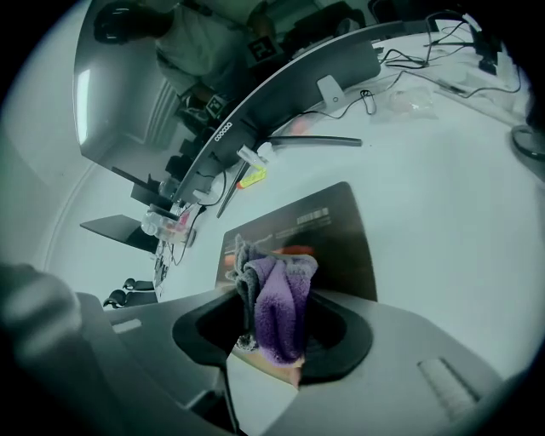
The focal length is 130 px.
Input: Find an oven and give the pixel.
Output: This photo doesn't show any oven.
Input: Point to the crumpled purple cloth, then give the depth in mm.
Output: (280,293), 75 mm
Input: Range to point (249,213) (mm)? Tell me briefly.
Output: Looks like 229 mm.
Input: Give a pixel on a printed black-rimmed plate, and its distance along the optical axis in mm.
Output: This photo doesn't show any printed black-rimmed plate.
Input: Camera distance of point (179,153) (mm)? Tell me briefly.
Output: 217 mm from the camera.
